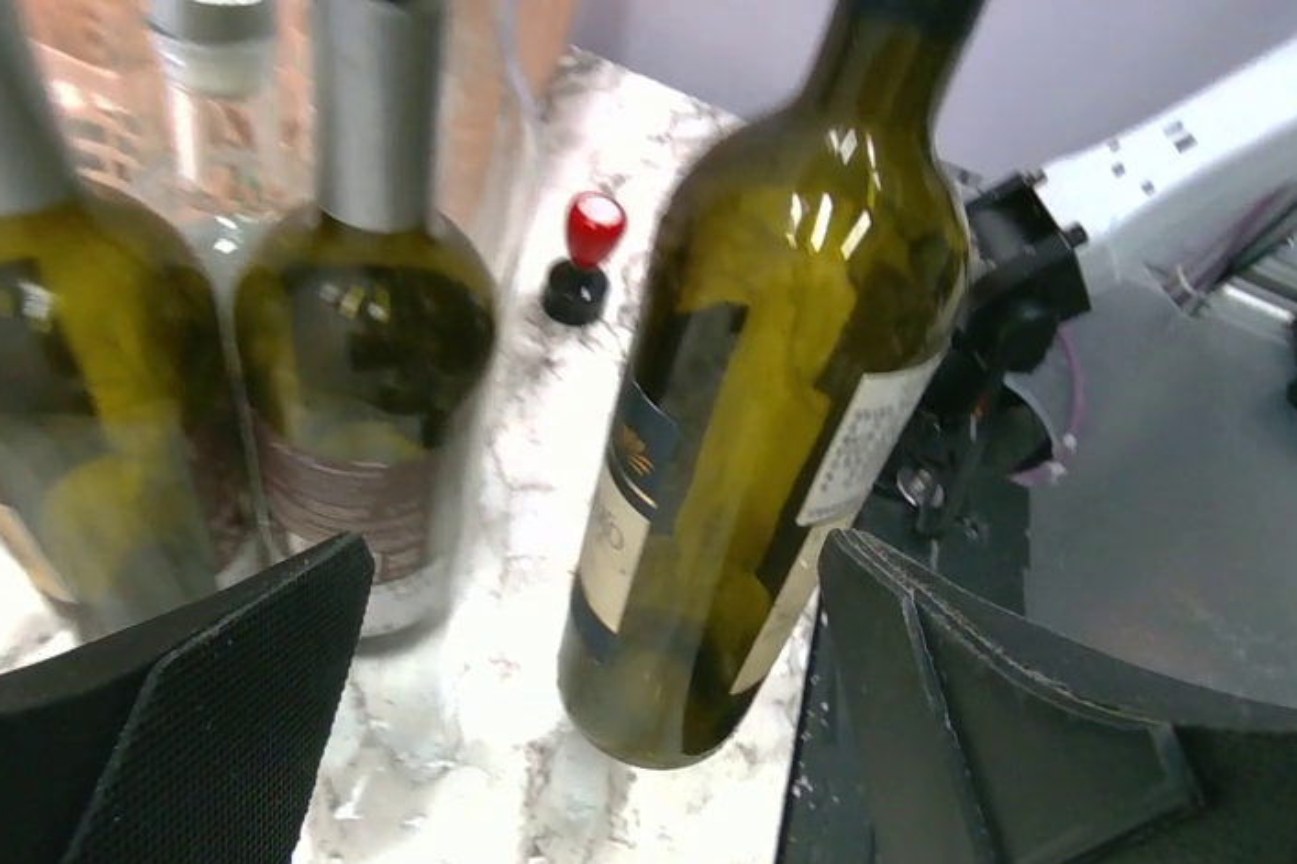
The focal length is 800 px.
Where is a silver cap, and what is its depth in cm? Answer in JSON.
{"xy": [375, 35], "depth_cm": 14.9}
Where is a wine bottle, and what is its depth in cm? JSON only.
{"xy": [369, 288], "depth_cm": 19.2}
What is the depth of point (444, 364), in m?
0.21
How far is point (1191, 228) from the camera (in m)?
0.41
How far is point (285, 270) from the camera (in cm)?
19.3
